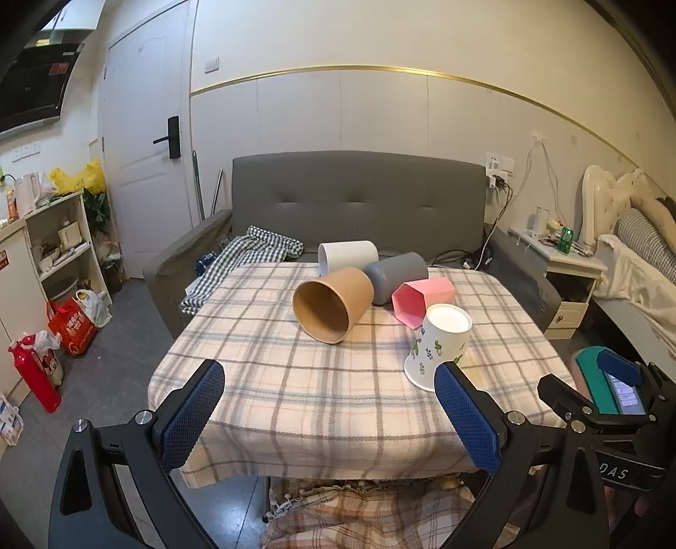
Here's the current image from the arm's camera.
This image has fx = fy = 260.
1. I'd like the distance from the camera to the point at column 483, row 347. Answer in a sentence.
The camera is separated from the point at column 483, row 347 by 32.6cm.
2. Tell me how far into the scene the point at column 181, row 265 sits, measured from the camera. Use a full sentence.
The distance from the camera to the point at column 181, row 265 comes out to 87.4cm.
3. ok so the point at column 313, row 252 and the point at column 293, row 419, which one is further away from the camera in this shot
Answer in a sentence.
Of the point at column 313, row 252 and the point at column 293, row 419, the one farther from the camera is the point at column 313, row 252.
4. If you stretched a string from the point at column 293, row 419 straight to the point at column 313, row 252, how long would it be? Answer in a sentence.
The actual distance between the point at column 293, row 419 and the point at column 313, row 252 is close to 95.5cm.
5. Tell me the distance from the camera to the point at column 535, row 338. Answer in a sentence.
From the viewpoint of this photo, the point at column 535, row 338 is 32.8cm away.
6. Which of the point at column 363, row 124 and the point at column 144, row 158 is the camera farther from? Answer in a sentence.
Of the point at column 363, row 124 and the point at column 144, row 158, the more distant from the viewpoint is the point at column 144, row 158.
